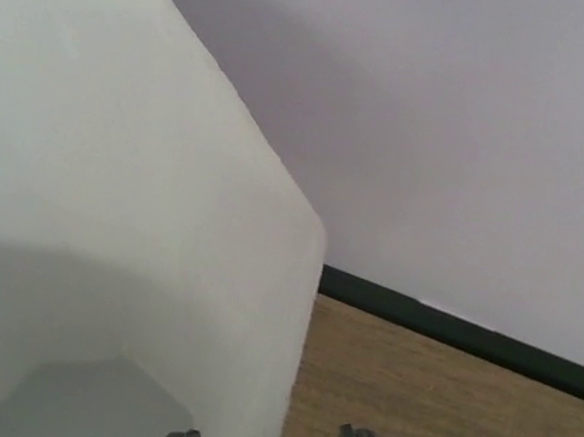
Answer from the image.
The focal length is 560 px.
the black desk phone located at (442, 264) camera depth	Not found
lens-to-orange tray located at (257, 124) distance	Orange tray not visible
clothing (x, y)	No clothing visible
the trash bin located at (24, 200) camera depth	234 mm
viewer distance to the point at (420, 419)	385 mm
